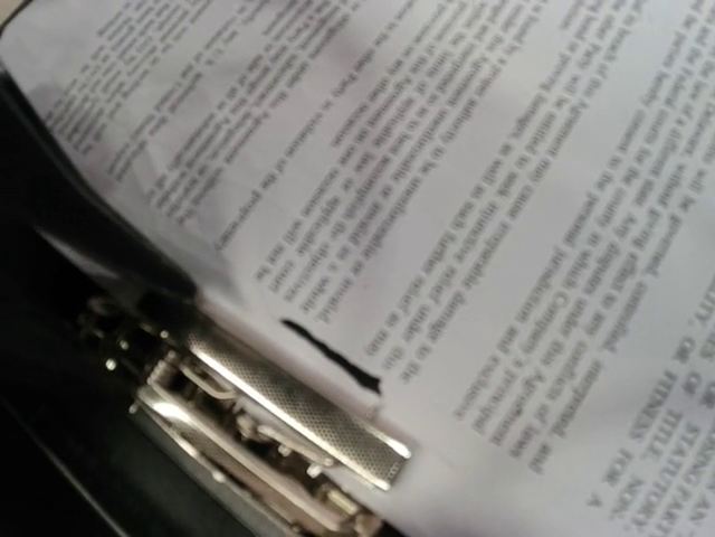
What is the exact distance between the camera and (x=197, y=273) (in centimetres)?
12.9

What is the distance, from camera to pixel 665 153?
0.366 feet

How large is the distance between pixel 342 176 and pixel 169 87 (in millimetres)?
59

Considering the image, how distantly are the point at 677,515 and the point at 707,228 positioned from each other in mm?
57

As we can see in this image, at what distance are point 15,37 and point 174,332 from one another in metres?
0.13

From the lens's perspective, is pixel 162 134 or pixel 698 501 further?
pixel 162 134

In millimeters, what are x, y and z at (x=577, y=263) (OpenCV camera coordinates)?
(46, -4, 111)

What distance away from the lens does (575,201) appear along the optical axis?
11.4 cm

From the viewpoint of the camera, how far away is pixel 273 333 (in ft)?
0.40

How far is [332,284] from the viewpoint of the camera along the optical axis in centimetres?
12.2

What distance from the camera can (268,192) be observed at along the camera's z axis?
0.429ft

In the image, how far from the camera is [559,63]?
12.3 centimetres

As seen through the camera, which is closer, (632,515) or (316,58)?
(632,515)

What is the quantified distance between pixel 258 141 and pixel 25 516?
107 millimetres

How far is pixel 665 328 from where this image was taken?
103 mm

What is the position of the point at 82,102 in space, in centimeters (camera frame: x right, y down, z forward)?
(-7.8, -5.2, 15.2)

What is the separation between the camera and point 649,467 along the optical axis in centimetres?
9.7

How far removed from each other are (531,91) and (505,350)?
0.196ft

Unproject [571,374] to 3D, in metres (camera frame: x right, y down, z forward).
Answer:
(0.043, 0.018, 0.106)

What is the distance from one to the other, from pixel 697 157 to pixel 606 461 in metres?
0.07
